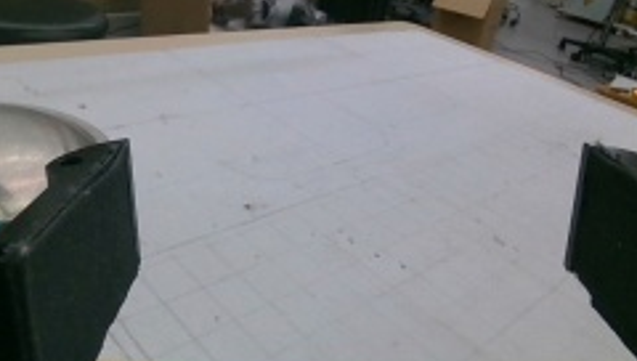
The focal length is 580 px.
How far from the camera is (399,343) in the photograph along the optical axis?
0.830ft

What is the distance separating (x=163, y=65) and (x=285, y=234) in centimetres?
25.0

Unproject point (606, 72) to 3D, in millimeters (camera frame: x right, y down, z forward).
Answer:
(1726, -650, 3479)

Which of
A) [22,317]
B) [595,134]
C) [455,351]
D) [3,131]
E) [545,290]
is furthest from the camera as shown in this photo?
[595,134]

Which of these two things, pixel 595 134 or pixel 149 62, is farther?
pixel 595 134

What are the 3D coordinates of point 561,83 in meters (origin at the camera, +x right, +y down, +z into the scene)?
(0.283, -0.114, 0.677)

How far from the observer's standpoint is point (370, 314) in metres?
0.266

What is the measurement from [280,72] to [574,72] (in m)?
3.255

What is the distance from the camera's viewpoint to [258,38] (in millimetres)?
613

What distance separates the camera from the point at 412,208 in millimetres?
357

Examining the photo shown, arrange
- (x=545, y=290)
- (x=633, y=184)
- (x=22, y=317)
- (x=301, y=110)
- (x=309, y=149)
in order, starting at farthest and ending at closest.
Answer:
(x=301, y=110), (x=309, y=149), (x=545, y=290), (x=633, y=184), (x=22, y=317)

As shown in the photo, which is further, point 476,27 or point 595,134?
point 476,27

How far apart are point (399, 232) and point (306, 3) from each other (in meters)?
2.585

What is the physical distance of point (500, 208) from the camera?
377 millimetres

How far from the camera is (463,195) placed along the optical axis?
38.4 centimetres

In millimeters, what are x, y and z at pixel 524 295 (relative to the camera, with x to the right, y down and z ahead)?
(104, 58, 301)

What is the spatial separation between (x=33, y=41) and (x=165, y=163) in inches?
38.22

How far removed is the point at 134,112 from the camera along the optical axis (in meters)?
0.398

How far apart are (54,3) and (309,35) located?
2.943 feet

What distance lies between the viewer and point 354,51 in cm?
63.2

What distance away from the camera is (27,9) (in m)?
1.206

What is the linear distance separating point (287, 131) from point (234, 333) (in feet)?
0.676
